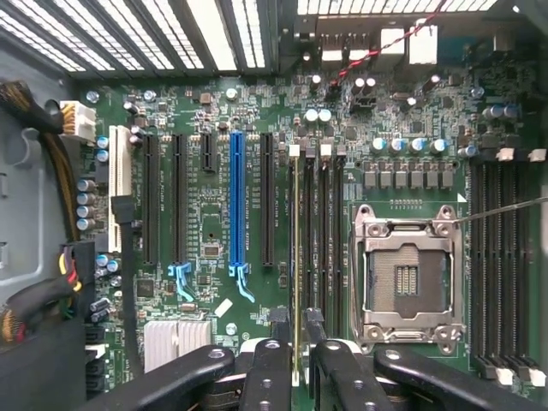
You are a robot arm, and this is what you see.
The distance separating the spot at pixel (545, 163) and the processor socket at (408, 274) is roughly 5 inches.
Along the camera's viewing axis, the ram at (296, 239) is 9 inches out.
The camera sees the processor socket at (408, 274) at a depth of 9 inches.
